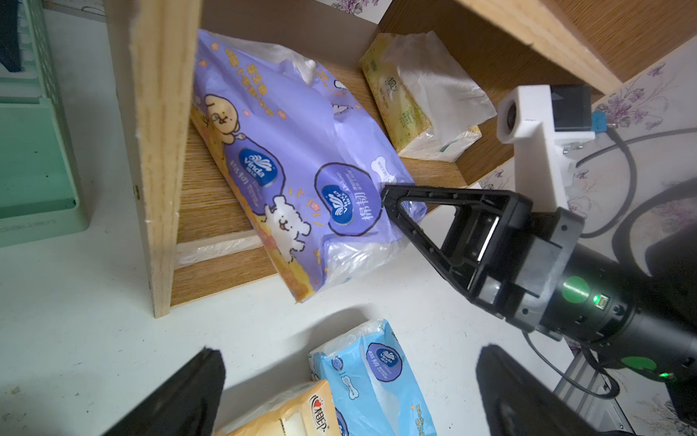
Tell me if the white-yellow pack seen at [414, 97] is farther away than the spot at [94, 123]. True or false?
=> False
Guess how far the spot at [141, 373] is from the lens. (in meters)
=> About 0.244 meters
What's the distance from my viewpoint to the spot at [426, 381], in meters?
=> About 0.389 meters
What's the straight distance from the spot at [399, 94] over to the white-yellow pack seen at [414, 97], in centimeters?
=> About 1.9 centimeters
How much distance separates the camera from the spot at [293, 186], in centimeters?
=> About 14.5 centimeters
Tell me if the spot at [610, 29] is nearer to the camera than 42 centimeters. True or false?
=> True
